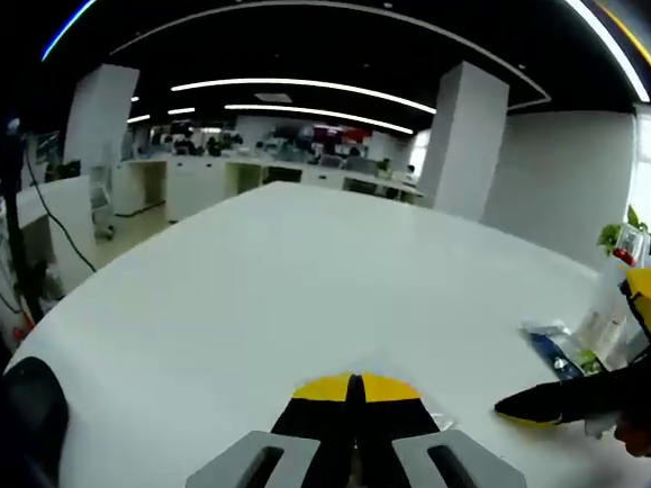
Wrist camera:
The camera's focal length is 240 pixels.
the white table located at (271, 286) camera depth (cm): 19
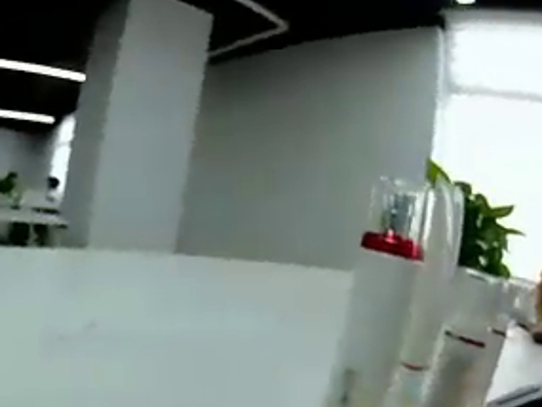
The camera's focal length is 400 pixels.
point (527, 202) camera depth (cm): 200
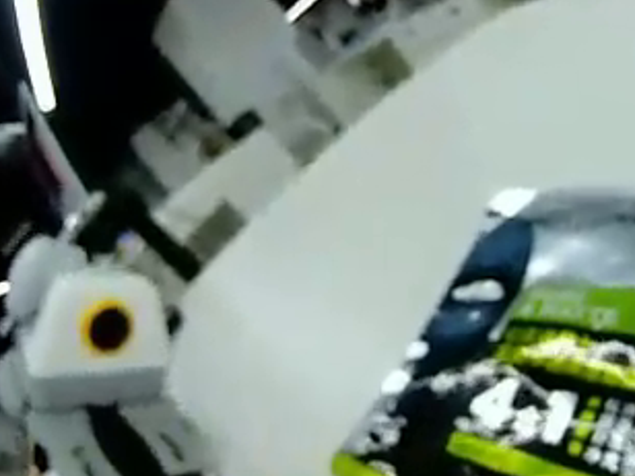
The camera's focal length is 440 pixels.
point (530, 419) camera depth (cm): 11
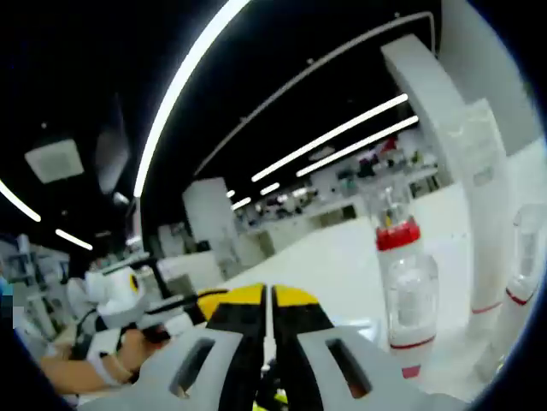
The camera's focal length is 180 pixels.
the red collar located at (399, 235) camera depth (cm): 10
